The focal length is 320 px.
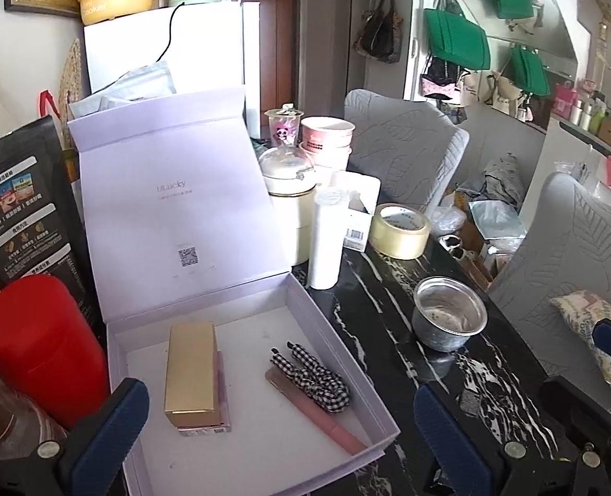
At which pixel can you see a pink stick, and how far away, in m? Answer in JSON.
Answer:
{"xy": [321, 420], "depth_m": 0.273}

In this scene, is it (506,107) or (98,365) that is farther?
(506,107)

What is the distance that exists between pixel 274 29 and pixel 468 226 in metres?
3.07

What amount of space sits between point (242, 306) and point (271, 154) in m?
0.20

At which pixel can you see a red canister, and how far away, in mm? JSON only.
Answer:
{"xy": [39, 342], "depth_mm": 170}

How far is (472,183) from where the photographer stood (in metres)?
1.90

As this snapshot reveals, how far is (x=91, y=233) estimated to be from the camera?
30.6 cm

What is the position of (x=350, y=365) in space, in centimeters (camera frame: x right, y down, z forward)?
(4.4, 11.0, 28.8)

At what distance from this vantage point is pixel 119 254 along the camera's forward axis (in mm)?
313

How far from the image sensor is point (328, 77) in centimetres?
294.4

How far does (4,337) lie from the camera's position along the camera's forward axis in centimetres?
15.5

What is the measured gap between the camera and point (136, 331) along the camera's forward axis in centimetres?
31.4

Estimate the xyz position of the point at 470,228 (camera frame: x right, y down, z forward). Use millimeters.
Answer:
(981, -141, 1727)

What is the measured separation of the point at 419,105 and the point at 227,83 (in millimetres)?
546

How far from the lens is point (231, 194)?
14.75 inches

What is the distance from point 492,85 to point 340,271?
90.57 inches

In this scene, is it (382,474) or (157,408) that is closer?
(382,474)

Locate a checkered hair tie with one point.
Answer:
[316, 378]

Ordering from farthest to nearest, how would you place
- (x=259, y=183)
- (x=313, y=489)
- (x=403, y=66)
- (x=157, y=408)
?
(x=403, y=66), (x=259, y=183), (x=157, y=408), (x=313, y=489)

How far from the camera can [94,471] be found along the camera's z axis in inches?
2.13

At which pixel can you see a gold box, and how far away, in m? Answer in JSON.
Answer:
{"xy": [191, 368], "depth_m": 0.262}
